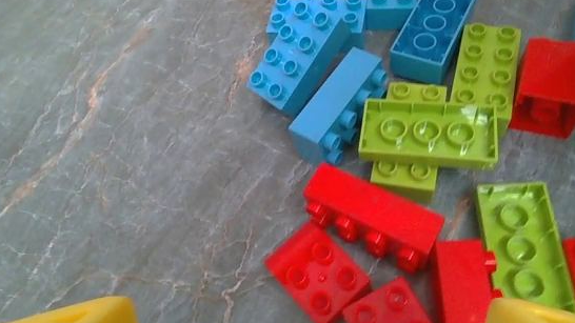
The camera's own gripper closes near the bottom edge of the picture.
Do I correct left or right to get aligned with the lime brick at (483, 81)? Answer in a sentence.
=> To bring the tool in line with the lime brick at (483, 81), nudge it right.
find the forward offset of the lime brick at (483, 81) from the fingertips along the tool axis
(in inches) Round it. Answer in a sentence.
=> To be level with the lime brick at (483, 81), the gripper must still advance 6 in.
